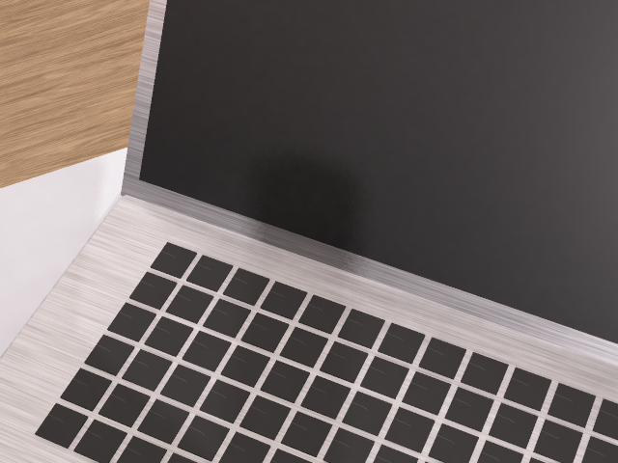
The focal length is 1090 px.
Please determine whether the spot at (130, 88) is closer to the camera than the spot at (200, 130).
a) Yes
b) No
b) No
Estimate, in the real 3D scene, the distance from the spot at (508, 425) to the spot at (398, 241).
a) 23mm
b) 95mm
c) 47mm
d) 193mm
b) 95mm
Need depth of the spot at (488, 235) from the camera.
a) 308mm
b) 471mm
b) 471mm
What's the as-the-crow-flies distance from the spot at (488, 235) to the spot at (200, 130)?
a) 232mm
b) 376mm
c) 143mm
c) 143mm
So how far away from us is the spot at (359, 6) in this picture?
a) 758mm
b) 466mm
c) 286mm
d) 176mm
b) 466mm
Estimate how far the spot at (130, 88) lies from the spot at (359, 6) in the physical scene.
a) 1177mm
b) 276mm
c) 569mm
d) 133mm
a) 1177mm
